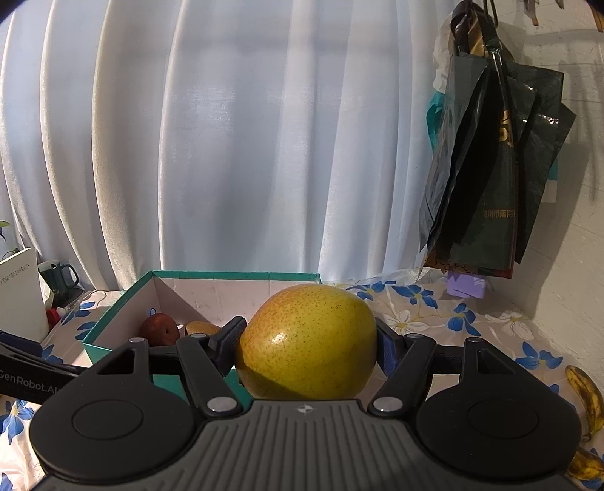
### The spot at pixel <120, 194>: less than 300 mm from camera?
No

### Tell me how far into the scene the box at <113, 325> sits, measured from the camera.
It's about 306 mm away.

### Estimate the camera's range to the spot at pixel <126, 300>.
The camera is 348 mm from the spot at pixel <126, 300>.

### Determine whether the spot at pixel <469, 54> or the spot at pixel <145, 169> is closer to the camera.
Going with the spot at pixel <469, 54>.

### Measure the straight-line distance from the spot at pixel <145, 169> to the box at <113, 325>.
300 mm or so.

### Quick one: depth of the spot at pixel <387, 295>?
576 mm from the camera.

